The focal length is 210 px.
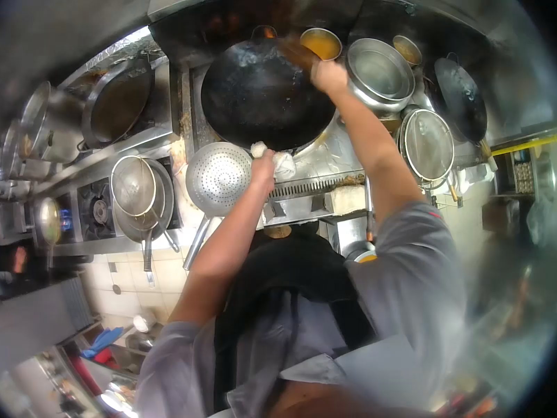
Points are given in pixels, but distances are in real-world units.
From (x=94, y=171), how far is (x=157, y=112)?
1.678 feet

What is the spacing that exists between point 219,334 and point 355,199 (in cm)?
64.8

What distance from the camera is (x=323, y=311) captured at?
22.7 centimetres

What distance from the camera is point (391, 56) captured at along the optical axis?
64.8 centimetres

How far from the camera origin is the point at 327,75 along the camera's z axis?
47.1 centimetres

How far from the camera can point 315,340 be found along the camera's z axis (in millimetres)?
191

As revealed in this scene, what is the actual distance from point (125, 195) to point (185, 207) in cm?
30.0

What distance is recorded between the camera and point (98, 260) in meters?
1.47

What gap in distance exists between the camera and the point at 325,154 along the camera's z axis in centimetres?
80.7

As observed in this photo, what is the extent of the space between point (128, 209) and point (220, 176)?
0.43m

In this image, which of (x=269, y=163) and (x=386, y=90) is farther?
(x=386, y=90)

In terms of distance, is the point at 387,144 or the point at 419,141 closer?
the point at 387,144

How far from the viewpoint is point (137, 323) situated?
126.7 centimetres

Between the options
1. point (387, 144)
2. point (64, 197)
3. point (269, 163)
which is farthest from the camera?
point (64, 197)

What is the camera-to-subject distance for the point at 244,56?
24.27 inches

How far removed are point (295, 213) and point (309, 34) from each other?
733 mm

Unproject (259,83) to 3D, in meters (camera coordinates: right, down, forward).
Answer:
(-0.059, -0.438, 0.655)

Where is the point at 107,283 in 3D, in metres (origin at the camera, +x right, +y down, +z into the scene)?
(-1.646, 0.761, 1.502)

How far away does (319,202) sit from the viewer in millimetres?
735

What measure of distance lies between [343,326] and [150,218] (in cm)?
77.2

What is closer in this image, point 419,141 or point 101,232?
point 419,141

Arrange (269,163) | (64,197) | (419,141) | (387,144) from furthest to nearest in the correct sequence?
(64,197), (419,141), (269,163), (387,144)

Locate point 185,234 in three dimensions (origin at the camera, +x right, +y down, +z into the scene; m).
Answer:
(-0.374, 0.105, 0.805)
